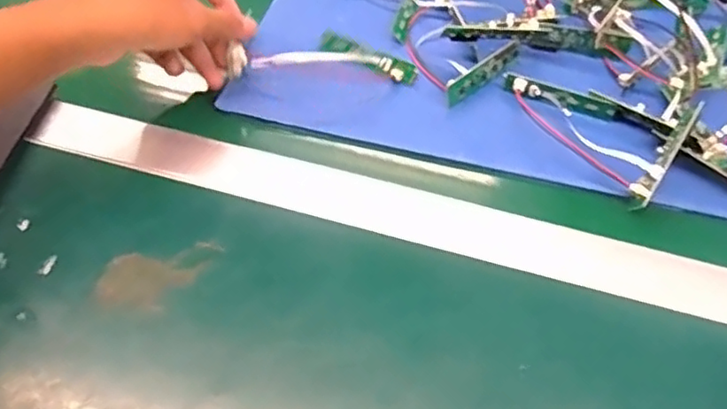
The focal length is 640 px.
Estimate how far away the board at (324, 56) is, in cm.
49.0
